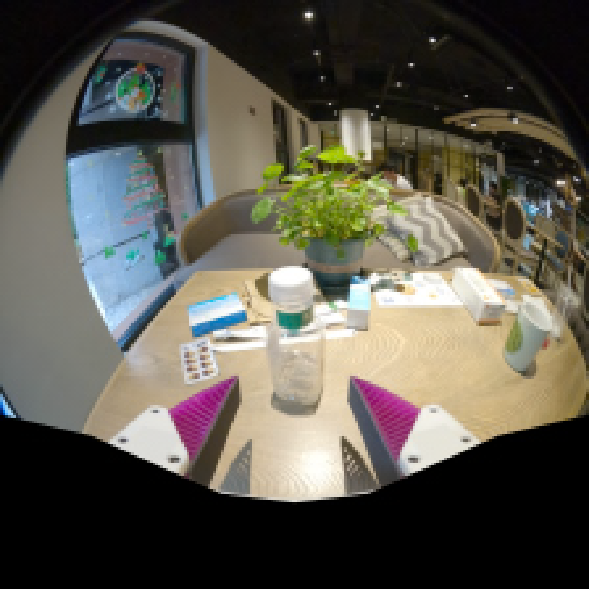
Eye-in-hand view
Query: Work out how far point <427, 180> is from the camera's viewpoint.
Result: Approx. 482.0cm
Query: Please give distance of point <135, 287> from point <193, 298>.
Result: Approx. 77.7cm
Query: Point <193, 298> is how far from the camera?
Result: Approx. 49.7cm
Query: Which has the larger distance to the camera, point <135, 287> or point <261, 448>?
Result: Point <135, 287>
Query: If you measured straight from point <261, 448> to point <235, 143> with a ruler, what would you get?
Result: Approx. 227.0cm
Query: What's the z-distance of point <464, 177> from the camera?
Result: Approx. 433.9cm
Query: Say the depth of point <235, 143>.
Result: Approx. 175.9cm
